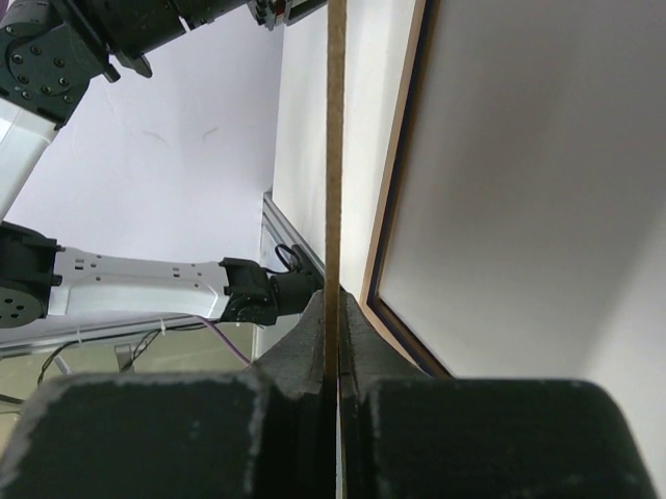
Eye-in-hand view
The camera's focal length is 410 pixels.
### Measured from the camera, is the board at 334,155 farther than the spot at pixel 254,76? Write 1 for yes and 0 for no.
0

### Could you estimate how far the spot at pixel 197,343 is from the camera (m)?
around 0.861 meters

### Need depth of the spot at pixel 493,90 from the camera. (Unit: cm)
around 29.5 centimeters

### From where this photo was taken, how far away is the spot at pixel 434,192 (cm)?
around 36.2 centimeters

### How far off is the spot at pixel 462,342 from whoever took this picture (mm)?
around 342 millimeters

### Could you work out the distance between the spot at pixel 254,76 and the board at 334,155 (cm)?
around 72.0 centimeters

